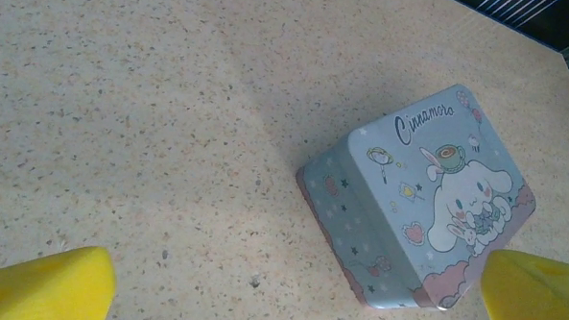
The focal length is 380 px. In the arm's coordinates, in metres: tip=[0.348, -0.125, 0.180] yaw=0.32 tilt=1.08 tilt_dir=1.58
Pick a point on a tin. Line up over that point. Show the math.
Tin: at (421, 199)
Going straight down, the gripper lands at: (155, 310)
Offset right in the image ≈ 0.151 m
Offset up in the image ≈ 0.073 m
Image right, in the arm's axes = (cos(yaw), sin(yaw)) = (cos(0.32), sin(0.32)) = (0.949, 0.315)
Image up, in the arm's axes = (-sin(yaw), cos(yaw)) = (-0.315, 0.949)
Move = offset right * image right + offset up * image up = 0.151 * (0.949, 0.315) + 0.073 * (-0.315, 0.949) = (0.120, 0.117) m
Goal = tip + move = (0.348, -0.125) + (0.120, 0.117) = (0.468, -0.008) m
Distance to move = sqrt(0.120^2 + 0.117^2) = 0.168 m
Lined up already (within 0.02 m)? 0.168 >= 0.02, so no
